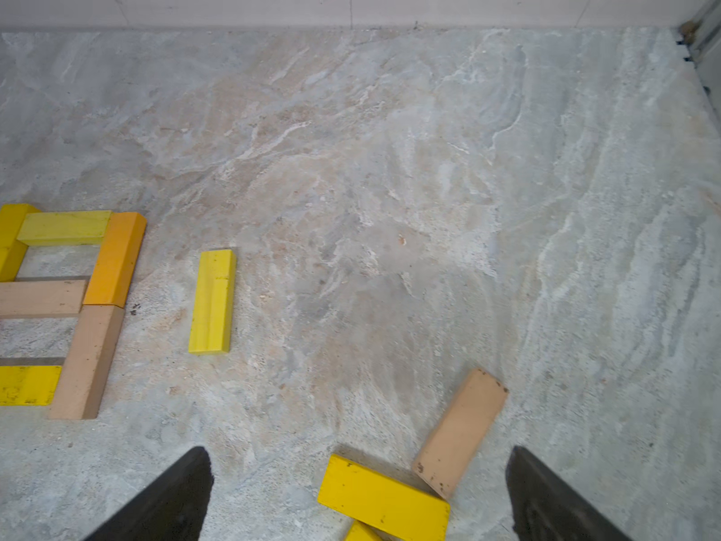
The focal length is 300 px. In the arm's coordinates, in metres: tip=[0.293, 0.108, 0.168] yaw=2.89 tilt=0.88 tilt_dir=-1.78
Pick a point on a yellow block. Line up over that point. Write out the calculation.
Yellow block: pixel (359, 492)
Going straight down, the gripper lands at: (365, 443)
Offset right in the image ≈ -0.004 m
Offset up in the image ≈ -0.030 m
Image right, in the arm's axes = (cos(yaw), sin(yaw)) = (cos(2.89), sin(2.89)) = (-0.969, 0.249)
Image up, in the arm's axes = (-sin(yaw), cos(yaw)) = (-0.249, -0.969)
Move = offset right · image right + offset up · image up = -0.004 · (-0.969, 0.249) + (-0.030) · (-0.249, -0.969) = (0.011, 0.028) m
Target = tip + move = (0.293, 0.108) + (0.011, 0.028) = (0.304, 0.136) m
Distance to move = √(0.011² + 0.028²) = 0.030 m
Lined up already (within 0.02 m)? 0.030 ≥ 0.02, so no
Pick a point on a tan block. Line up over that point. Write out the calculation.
Tan block: pixel (440, 465)
Going straight down, the gripper lands at: (365, 443)
Offset right in the image ≈ 0.056 m
Offset up in the image ≈ -0.012 m
Image right, in the arm's axes = (cos(yaw), sin(yaw)) = (cos(2.89), sin(2.89)) = (-0.969, 0.249)
Image up, in the arm's axes = (-sin(yaw), cos(yaw)) = (-0.249, -0.969)
Move = offset right · image right + offset up · image up = 0.056 · (-0.969, 0.249) + (-0.012) · (-0.249, -0.969) = (-0.051, 0.026) m
Target = tip + move = (0.293, 0.108) + (-0.051, 0.026) = (0.242, 0.134) m
Distance to move = √((-0.051)² + 0.026²) = 0.057 m
Lined up already (within 0.02 m)? 0.057 ≥ 0.02, so no
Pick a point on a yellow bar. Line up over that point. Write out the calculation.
Yellow bar: pixel (31, 387)
Going straight down, the gripper lands at: (365, 443)
Offset right in the image ≈ -0.282 m
Offset up in the image ≈ 0.037 m
Image right, in the arm's axes = (cos(yaw), sin(yaw)) = (cos(2.89), sin(2.89)) = (-0.969, 0.249)
Image up, in the arm's axes = (-sin(yaw), cos(yaw)) = (-0.249, -0.969)
Move = offset right · image right + offset up · image up = -0.282 · (-0.969, 0.249) + 0.037 · (-0.249, -0.969) = (0.264, -0.106) m
Target = tip + move = (0.293, 0.108) + (0.264, -0.106) = (0.557, 0.002) m
Distance to move = √(0.264² + (-0.106)²) = 0.284 m
Lined up already (within 0.02 m)? 0.284 ≥ 0.02, so no
